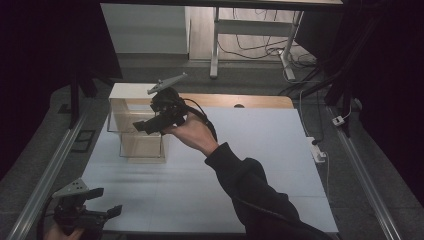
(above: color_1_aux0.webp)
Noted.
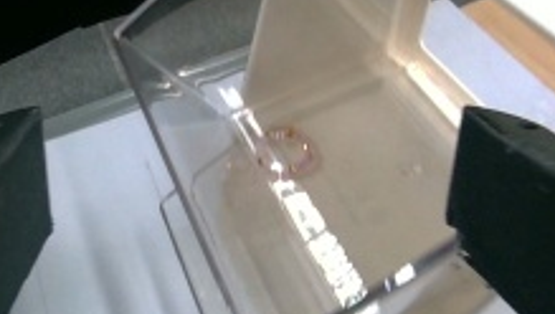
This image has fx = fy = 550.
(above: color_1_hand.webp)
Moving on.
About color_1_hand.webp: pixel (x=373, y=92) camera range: 27.0 centimetres.
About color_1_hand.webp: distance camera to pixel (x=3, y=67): 118.7 centimetres.
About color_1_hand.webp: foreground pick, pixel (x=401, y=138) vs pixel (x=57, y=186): Pixel (x=401, y=138).
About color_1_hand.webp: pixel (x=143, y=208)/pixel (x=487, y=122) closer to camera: Pixel (x=487, y=122).
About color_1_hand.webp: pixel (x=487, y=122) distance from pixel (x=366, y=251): 13.7 centimetres.
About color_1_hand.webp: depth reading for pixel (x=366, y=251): 22.5 centimetres.
